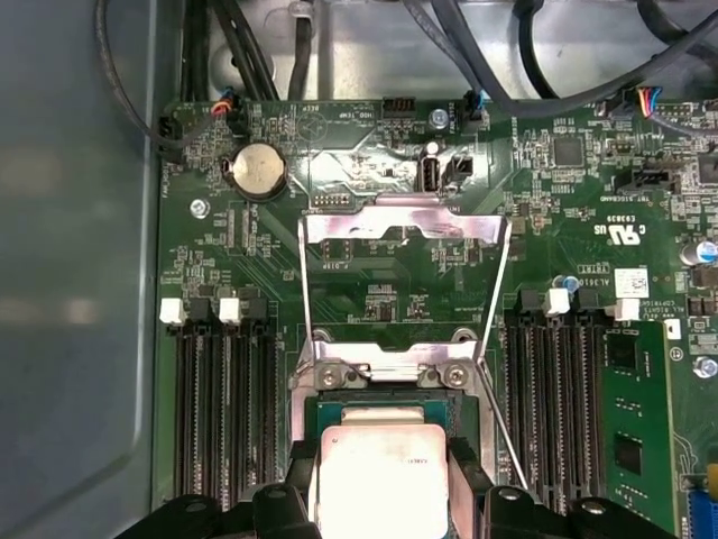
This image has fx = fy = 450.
The distance from the camera to the point at (212, 416) is 16.4 cm.
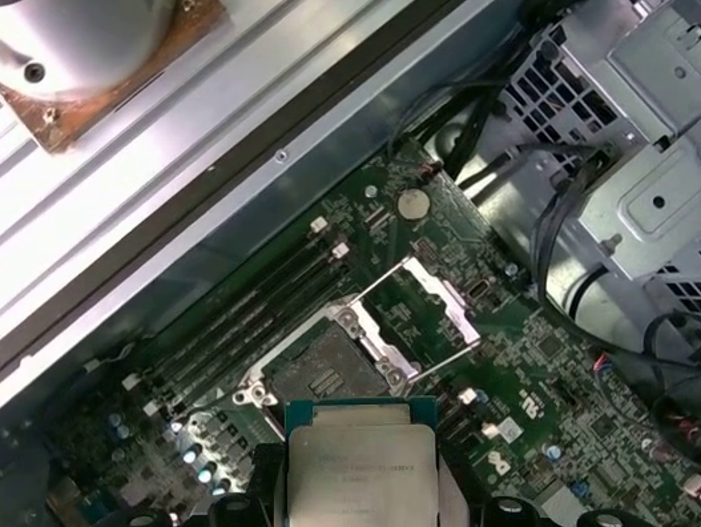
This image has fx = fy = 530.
The distance from the camera to the point at (286, 238) is 33.1 cm.
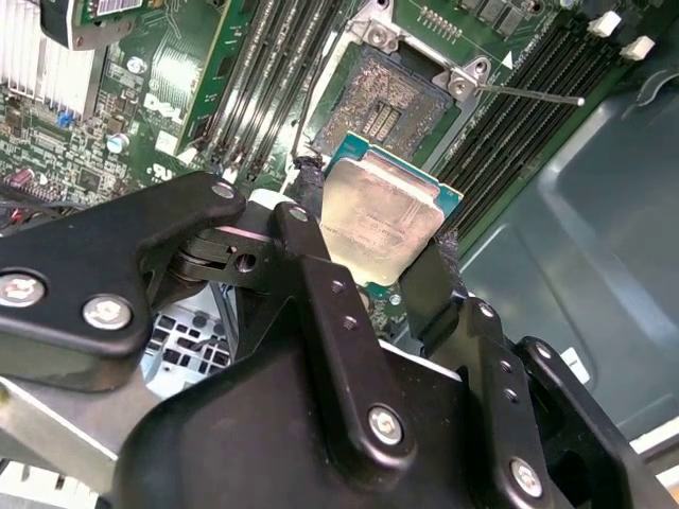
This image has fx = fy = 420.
The distance from the camera to the cpu seen at (382, 217) is 14.3 cm.
